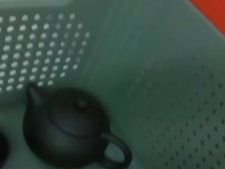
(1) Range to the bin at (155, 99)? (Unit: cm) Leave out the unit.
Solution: 35.9
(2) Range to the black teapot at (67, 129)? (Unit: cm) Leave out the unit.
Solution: 34.5
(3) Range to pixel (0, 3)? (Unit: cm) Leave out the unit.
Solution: 29.1
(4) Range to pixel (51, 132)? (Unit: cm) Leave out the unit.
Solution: 34.4
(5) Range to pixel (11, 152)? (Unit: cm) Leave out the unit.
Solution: 36.3
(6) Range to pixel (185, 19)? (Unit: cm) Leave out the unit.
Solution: 31.0
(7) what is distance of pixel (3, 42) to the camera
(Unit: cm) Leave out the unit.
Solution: 31.7
